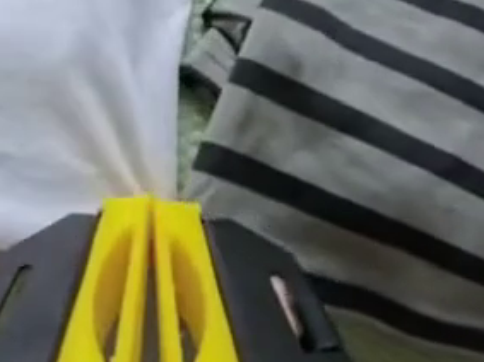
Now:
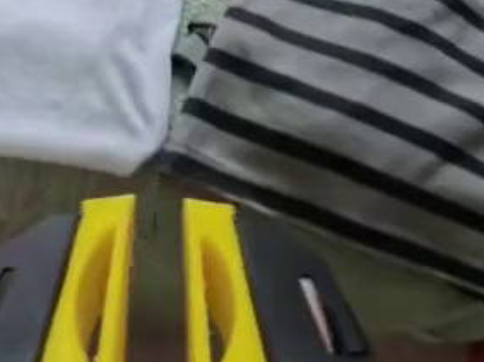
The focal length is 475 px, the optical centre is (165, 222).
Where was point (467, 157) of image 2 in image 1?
out of view
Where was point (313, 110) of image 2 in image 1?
[389, 165]
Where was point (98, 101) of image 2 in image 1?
[66, 151]
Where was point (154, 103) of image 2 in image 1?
[154, 154]
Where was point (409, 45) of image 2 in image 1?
out of view
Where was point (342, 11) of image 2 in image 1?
[431, 7]
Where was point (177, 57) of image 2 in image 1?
[187, 71]
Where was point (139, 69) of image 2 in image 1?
[130, 94]
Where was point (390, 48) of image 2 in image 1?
out of view
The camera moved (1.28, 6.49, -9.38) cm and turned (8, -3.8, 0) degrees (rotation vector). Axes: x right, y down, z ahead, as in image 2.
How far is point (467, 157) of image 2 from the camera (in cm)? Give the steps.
In image 1: out of view, so can't triangulate
Estimated depth ≈ 25.7 cm
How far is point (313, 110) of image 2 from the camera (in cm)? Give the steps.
In image 1: (389, 165)
Lens distortion: too large to triangulate
Estimated depth ≈ 25.6 cm
